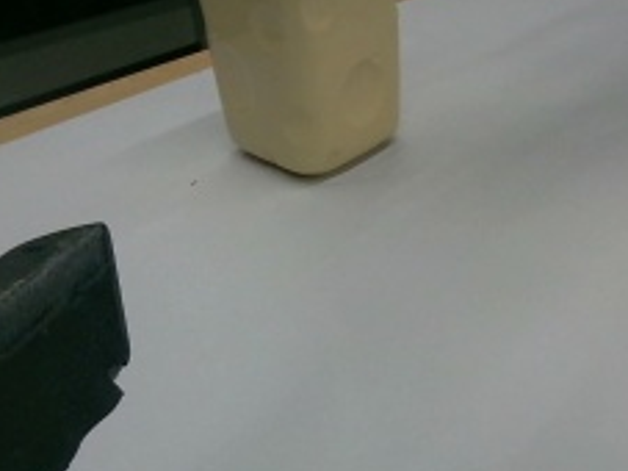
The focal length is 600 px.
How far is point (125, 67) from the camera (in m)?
1.767
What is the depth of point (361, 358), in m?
0.225
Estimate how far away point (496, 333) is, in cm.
23.4
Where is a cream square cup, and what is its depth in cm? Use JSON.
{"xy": [300, 12], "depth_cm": 27.0}
